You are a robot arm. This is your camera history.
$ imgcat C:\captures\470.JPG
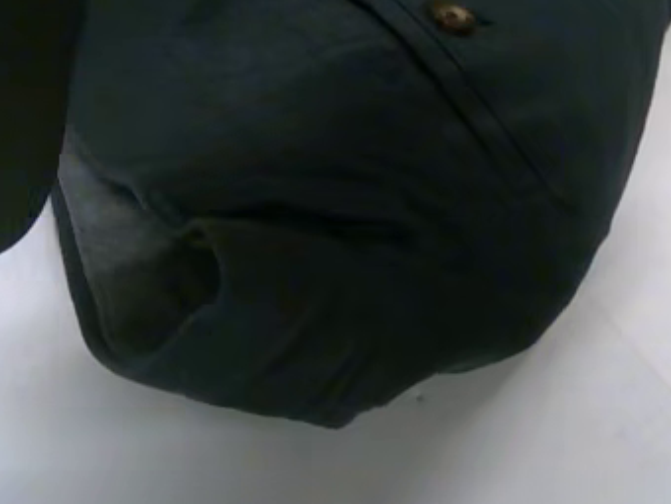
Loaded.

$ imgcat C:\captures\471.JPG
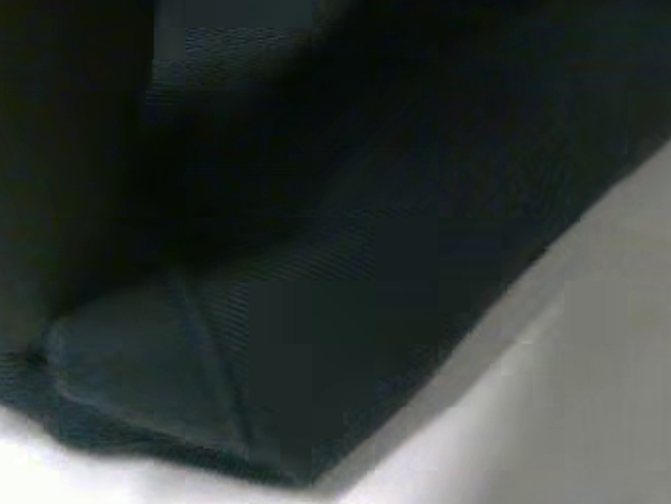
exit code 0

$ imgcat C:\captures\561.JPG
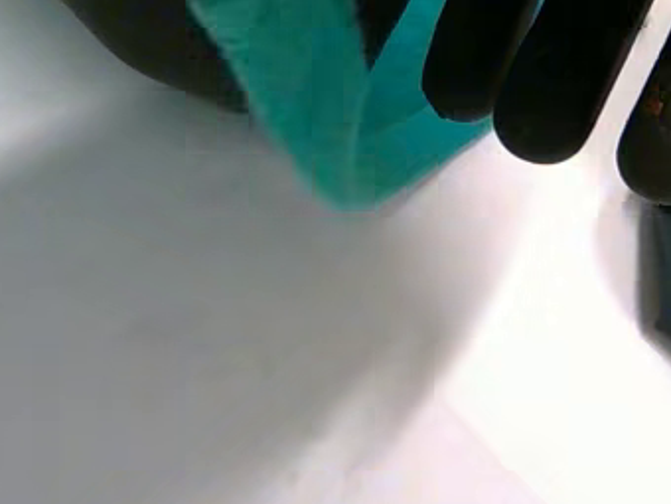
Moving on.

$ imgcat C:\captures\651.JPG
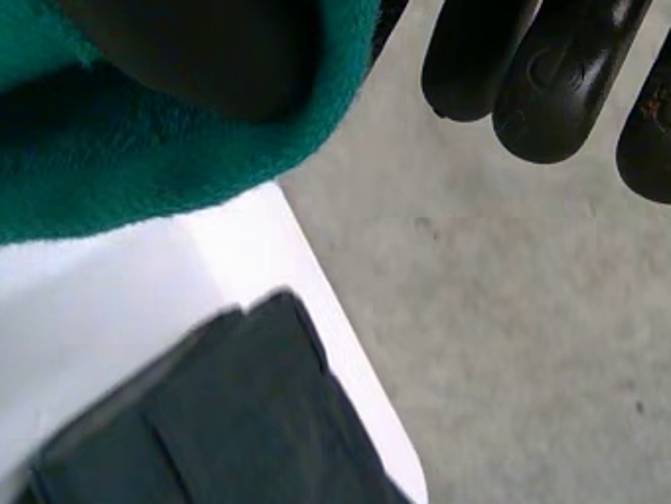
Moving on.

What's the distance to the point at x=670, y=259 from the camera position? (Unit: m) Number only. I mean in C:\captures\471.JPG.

0.121

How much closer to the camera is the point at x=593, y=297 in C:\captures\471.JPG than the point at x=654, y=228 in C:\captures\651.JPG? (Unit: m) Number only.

0.515

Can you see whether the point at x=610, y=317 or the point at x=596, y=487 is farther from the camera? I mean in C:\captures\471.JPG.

point at x=610, y=317

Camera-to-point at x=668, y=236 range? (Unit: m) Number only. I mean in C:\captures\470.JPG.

0.272

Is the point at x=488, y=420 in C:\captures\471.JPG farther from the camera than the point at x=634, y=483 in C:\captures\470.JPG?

No.

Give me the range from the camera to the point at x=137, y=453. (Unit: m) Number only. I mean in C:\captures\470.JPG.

0.173

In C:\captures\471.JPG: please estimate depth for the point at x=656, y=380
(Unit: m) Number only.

0.100

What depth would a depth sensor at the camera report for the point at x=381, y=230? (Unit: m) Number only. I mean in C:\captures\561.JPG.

0.215

